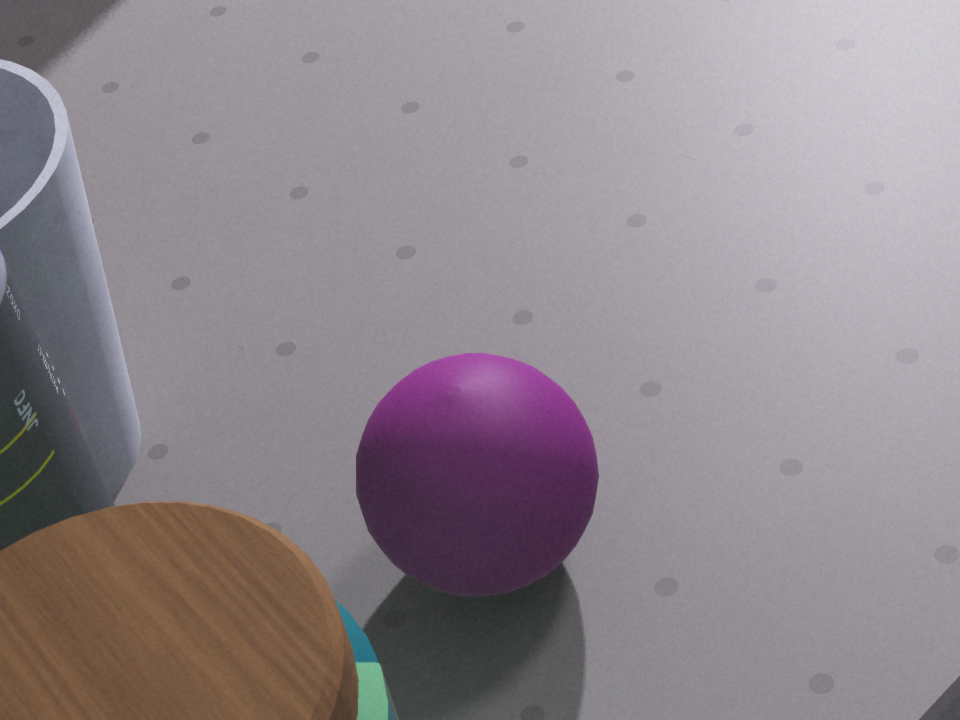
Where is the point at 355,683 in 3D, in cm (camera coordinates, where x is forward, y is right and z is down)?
(35.7, -2.0, 5.2)

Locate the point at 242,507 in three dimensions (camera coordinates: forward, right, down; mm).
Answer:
(563, -60, 37)

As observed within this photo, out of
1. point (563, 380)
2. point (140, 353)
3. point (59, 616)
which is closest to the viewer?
point (59, 616)

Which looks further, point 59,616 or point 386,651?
point 386,651

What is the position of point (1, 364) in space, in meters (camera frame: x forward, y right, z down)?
(0.436, -0.094, 0.001)

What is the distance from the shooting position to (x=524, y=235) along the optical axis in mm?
617

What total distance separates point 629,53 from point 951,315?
0.15 metres

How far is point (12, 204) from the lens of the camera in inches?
22.37

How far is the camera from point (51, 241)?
512 mm

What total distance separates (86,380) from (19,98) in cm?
7.1

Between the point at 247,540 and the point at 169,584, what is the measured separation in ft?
0.05

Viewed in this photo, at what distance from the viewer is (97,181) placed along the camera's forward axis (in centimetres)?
66.9

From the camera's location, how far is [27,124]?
0.55m

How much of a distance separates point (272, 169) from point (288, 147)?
10mm

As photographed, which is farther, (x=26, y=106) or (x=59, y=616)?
(x=26, y=106)

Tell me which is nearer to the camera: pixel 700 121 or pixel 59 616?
pixel 59 616

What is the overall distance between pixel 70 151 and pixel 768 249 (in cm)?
19.1

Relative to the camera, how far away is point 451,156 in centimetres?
64.7

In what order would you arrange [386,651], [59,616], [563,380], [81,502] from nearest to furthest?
[59,616]
[81,502]
[386,651]
[563,380]

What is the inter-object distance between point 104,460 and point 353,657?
0.22 m

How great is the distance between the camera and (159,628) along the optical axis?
1.174 ft

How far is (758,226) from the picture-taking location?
1.975ft

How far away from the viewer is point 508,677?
0.51 meters
